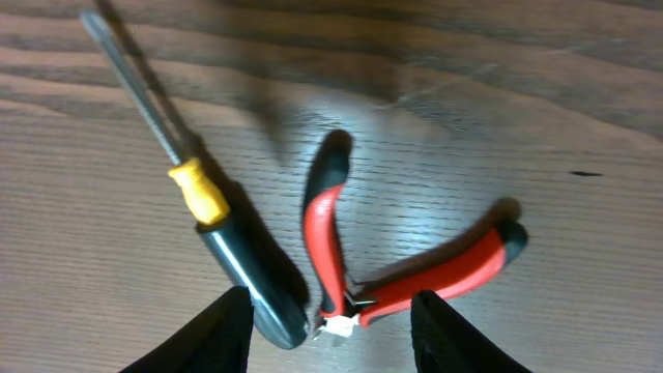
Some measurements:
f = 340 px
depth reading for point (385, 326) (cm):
17.2
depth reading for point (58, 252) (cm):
15.8
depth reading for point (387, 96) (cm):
10.7
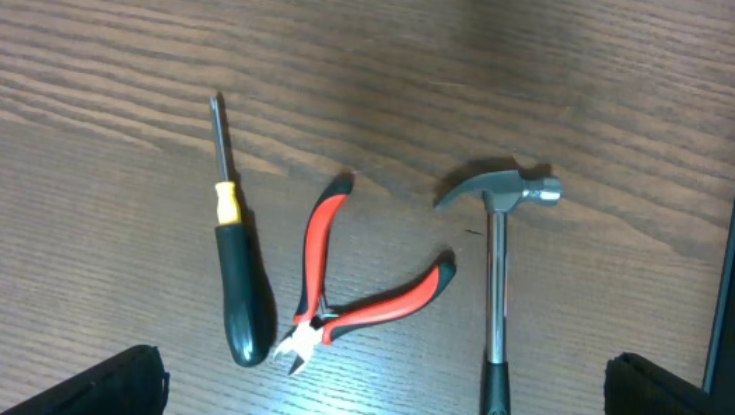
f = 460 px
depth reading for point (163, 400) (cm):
9.9
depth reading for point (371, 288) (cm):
25.5
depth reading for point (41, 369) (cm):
26.6
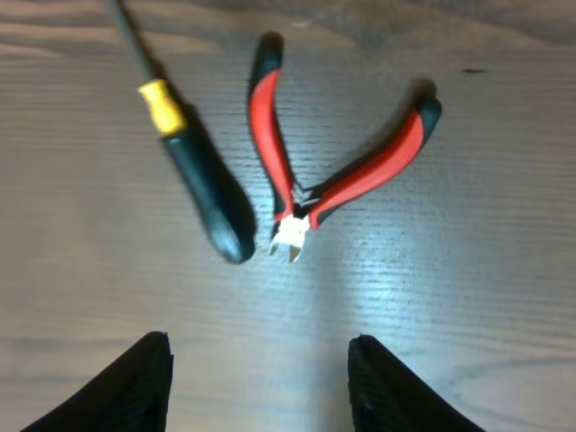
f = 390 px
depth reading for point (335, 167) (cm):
19.5
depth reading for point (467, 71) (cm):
17.2
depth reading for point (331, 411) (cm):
29.2
